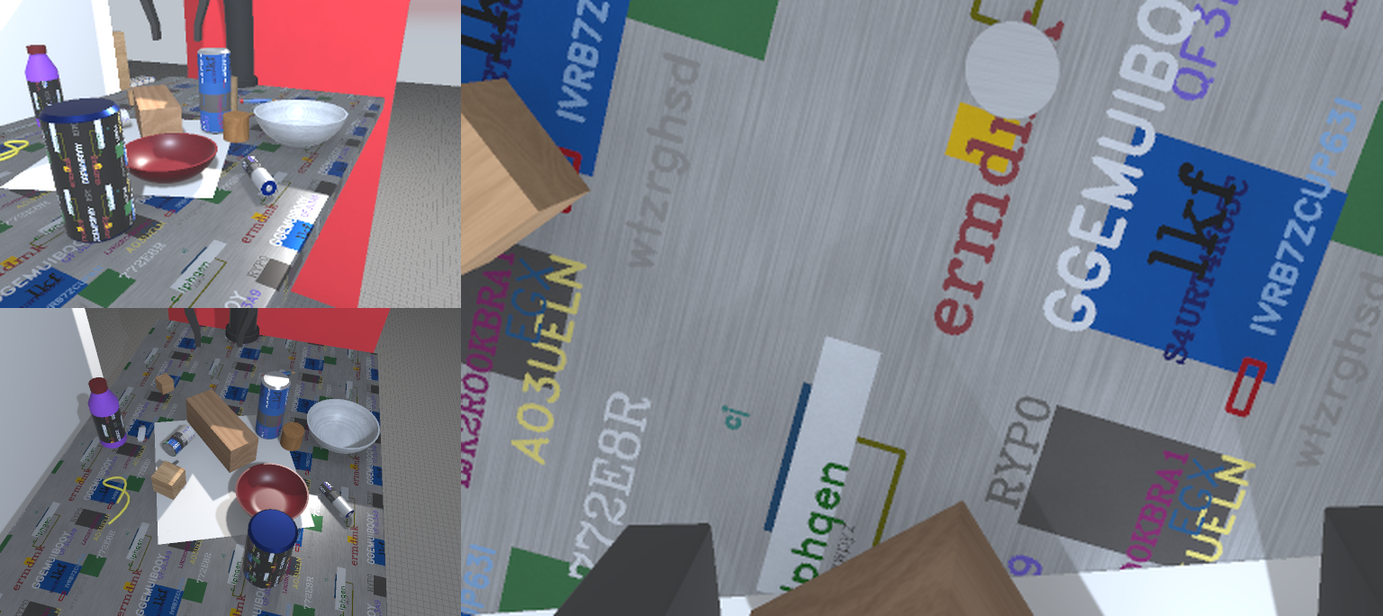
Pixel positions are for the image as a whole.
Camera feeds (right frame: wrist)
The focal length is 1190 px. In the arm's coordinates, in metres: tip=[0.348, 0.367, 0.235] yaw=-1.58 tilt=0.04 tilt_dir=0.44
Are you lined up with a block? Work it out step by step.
Block: at (481, 177)
Going straight down, the gripper lands at: (1026, 317)
Offset right in the picture ≈ -0.107 m
Offset up in the picture ≈ 0.039 m
Picture right, in the arm's axes = (cos(yaw), sin(yaw)) = (cos(-1.58), sin(-1.58)) = (-0.009, -1.000)
Picture up, in the arm's axes = (-sin(yaw), cos(yaw)) = (1.000, -0.009)
Move = offset right × picture right + offset up × picture up = -0.107 × (-0.009, -1.000) + 0.039 × (1.000, -0.009) = (0.040, 0.107) m
New position = tip + move = (0.348, 0.367) + (0.040, 0.107) = (0.388, 0.474) m
Length of the move = √(0.040² + 0.107²) = 0.114 m
Lined up (within 0.02 m)? 0.114 ≥ 0.02, so no
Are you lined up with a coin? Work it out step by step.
Coin: at (1012, 68)
Going straight down, the gripper lands at: (1026, 317)
Offset right in the picture ≈ -0.002 m
Offset up in the picture ≈ 0.056 m
Picture right, in the arm's axes = (cos(yaw), sin(yaw)) = (cos(-1.58), sin(-1.58)) = (-0.009, -1.000)
Picture up, in the arm's axes = (-sin(yaw), cos(yaw)) = (1.000, -0.009)
Move = offset right × picture right + offset up × picture up = -0.002 × (-0.009, -1.000) + 0.056 × (1.000, -0.009) = (0.056, 0.001) m
New position = tip + move = (0.348, 0.367) + (0.056, 0.001) = (0.404, 0.368) m
Length of the move = √(0.056² + 0.001²) = 0.056 m
Lined up (within 0.02 m)? 0.056 ≥ 0.02, so no
